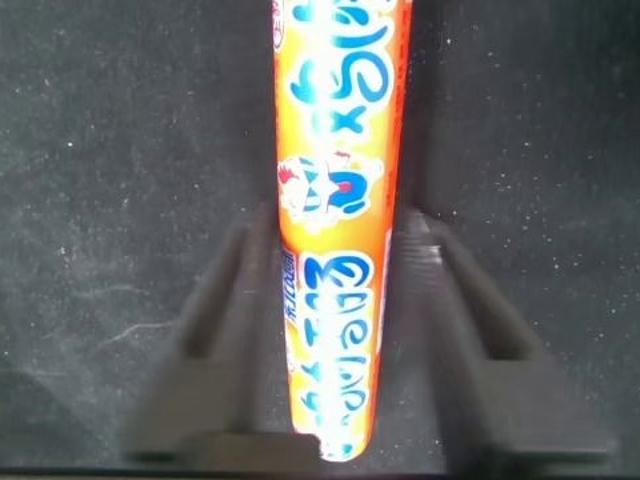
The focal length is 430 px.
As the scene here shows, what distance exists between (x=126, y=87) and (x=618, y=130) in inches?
4.96

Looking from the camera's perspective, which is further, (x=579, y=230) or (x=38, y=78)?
(x=579, y=230)

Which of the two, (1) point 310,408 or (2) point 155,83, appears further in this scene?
(1) point 310,408

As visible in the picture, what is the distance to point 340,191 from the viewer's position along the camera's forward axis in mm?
99

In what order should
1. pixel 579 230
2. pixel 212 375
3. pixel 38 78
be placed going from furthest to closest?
pixel 579 230 > pixel 38 78 > pixel 212 375

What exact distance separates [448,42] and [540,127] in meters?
0.033

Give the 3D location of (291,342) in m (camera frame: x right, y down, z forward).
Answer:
(-0.008, 0.030, 0.126)

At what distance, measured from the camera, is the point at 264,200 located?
12.1cm

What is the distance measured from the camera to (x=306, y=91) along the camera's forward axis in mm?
91

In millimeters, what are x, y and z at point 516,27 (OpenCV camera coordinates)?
(46, -50, 102)

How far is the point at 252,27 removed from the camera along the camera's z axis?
0.333 feet

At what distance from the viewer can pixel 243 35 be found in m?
0.102

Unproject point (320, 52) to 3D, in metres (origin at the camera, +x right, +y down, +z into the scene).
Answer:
(0.000, -0.038, 0.087)

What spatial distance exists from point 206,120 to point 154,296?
6.0 centimetres

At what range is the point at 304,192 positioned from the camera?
0.102 m

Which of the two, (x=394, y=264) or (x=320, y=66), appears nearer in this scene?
(x=320, y=66)

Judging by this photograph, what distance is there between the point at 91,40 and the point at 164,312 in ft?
0.265

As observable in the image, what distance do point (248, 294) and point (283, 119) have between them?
40mm

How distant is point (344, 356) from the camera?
12.1cm

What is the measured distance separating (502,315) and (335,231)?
0.040 meters

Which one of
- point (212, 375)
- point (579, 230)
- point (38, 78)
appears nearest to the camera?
point (212, 375)

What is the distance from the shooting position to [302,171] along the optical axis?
3.92 inches

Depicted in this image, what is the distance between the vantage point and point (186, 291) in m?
0.136
